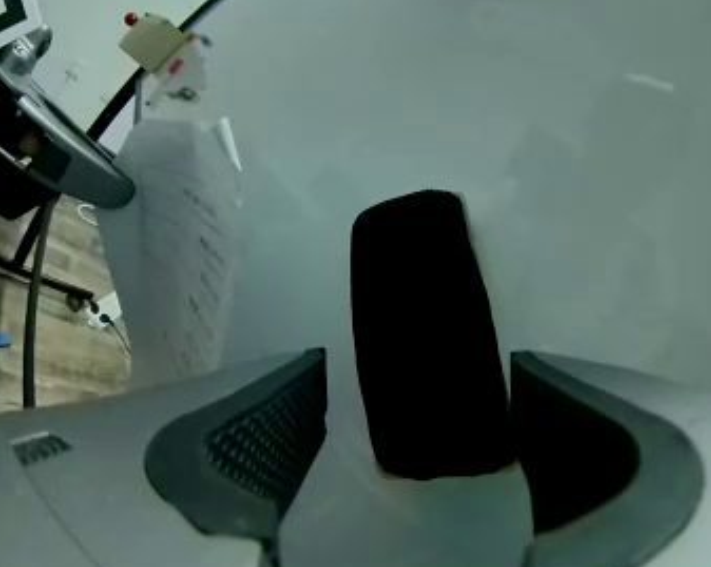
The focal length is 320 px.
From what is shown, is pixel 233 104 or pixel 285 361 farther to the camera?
pixel 233 104

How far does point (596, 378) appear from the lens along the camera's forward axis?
0.213ft

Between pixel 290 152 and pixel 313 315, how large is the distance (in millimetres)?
129

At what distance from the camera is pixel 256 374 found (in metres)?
0.091

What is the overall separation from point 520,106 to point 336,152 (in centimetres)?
12.3

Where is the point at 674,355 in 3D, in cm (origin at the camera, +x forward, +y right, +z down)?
(9.1, 12.0, 3.7)

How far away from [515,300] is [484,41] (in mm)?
183

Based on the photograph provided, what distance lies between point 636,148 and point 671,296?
0.244ft

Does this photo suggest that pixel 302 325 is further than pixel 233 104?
No

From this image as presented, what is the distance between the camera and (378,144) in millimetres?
188

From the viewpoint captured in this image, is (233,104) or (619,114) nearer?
(619,114)

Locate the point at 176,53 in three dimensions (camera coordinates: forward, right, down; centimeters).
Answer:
(55.1, -42.0, -47.0)

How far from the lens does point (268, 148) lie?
24.5 cm

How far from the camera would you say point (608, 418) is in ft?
0.158

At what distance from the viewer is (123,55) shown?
2.019 feet

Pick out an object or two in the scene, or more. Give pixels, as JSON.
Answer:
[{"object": "eraser", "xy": [425, 327]}, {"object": "paper", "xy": [182, 241]}]

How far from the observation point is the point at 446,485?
0.403ft

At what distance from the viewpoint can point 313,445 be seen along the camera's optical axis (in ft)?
0.351
